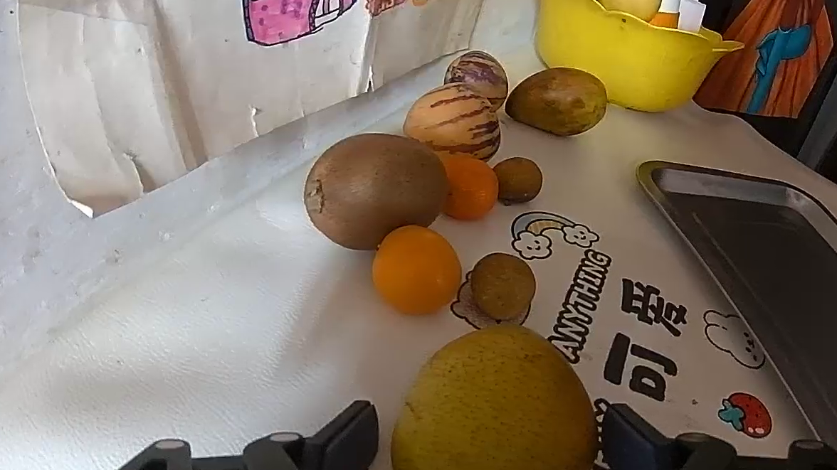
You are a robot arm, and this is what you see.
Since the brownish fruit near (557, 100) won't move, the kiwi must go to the right in the image to meet it.
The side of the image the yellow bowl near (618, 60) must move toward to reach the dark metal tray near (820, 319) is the right.
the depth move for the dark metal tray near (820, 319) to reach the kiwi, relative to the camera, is closer
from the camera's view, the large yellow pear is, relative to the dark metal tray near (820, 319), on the left.
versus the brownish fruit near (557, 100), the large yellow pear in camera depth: closer
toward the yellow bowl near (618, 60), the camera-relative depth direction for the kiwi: farther
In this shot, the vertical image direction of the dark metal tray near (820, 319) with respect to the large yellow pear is up.
